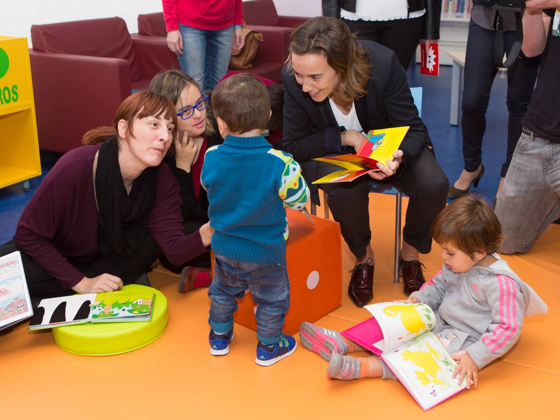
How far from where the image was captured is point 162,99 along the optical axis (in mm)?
1952

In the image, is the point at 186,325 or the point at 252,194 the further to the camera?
the point at 186,325

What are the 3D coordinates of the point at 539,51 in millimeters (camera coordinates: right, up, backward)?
(1008, 618, -2323)

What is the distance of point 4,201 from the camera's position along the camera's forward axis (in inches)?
126

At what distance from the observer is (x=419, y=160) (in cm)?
214

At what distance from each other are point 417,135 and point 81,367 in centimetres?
138

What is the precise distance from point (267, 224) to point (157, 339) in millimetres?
597

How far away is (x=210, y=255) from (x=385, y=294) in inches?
25.9

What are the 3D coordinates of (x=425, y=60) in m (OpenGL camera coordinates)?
(0.70, 0.71, -2.86)

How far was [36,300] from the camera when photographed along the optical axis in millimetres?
2044

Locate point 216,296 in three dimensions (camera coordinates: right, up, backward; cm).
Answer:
(-19, -27, -184)

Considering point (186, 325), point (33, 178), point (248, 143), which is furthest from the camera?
point (33, 178)

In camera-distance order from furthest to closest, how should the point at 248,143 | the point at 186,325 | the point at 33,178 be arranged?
the point at 33,178 → the point at 186,325 → the point at 248,143

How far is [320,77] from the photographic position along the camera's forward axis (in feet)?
6.40

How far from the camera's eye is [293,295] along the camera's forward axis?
1920 mm

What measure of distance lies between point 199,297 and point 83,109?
1.81 meters

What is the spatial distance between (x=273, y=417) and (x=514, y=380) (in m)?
0.71

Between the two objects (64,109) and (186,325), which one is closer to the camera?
(186,325)

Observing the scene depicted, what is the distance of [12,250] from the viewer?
2016mm

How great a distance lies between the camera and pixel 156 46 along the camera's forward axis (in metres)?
4.06

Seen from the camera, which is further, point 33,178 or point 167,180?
point 33,178

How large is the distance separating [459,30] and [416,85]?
1.45 meters

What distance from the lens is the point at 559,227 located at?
106 inches
